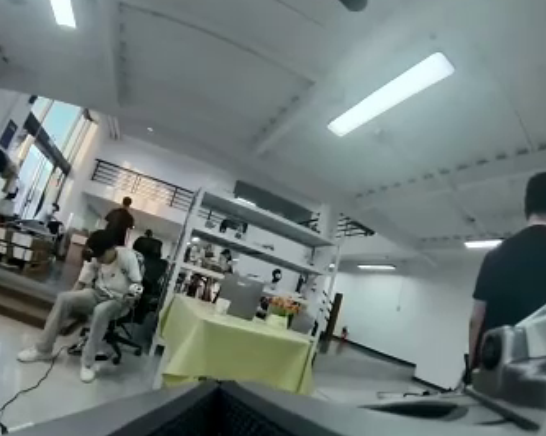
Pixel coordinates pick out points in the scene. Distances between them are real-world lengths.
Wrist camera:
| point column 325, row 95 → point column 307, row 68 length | 30 centimetres |
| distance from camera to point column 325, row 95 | 215 centimetres |
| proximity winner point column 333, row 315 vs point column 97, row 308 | point column 97, row 308 |
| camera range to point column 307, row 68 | 214 centimetres |
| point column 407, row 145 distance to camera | 275 centimetres |
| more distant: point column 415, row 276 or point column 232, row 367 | point column 415, row 276 |
